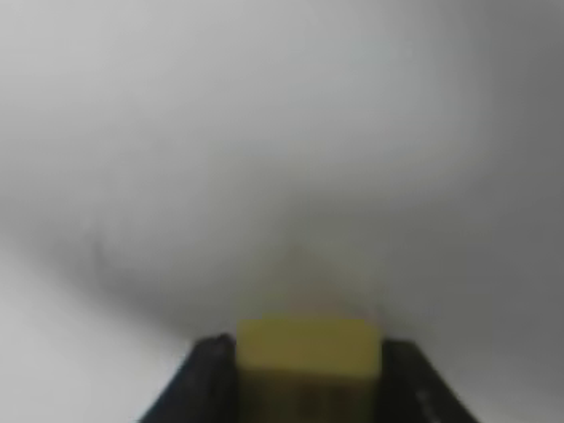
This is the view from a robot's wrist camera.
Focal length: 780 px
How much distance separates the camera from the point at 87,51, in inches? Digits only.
4.5
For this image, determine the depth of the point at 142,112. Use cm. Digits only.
11.7
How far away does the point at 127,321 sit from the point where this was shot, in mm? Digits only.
136
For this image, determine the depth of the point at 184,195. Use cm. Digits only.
12.4
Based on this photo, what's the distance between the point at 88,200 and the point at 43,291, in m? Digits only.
0.020
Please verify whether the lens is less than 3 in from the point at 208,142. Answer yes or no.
No
